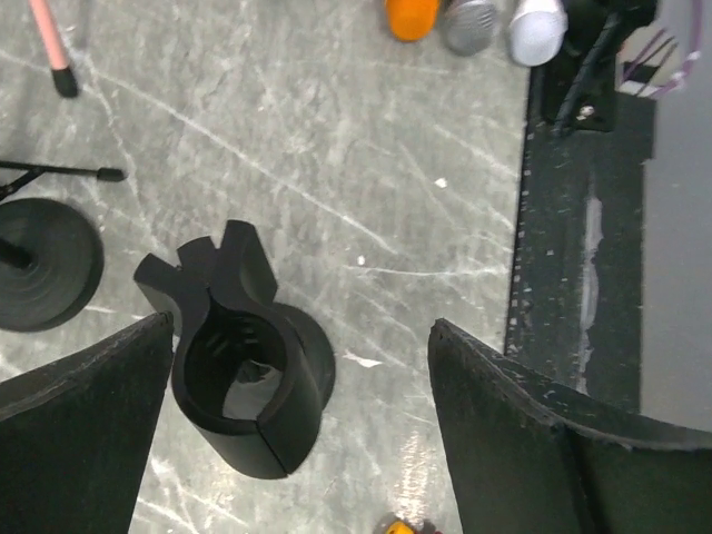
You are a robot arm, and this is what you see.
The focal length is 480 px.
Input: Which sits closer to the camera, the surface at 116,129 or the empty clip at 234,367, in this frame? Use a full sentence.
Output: The nearer to the camera, of the surface at 116,129 and the empty clip at 234,367, is the empty clip at 234,367.
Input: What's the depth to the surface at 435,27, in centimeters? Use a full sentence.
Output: The depth of the surface at 435,27 is 49.1 cm.
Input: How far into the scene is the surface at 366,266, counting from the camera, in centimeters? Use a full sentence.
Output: The surface at 366,266 has a depth from the camera of 42.5 cm.
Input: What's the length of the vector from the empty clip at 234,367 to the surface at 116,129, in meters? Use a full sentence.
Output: A string stretched from the empty clip at 234,367 to the surface at 116,129 would measure 0.337 m.
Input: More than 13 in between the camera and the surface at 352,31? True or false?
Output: True
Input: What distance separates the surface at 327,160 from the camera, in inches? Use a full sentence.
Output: The camera sees the surface at 327,160 at a depth of 17.4 in.
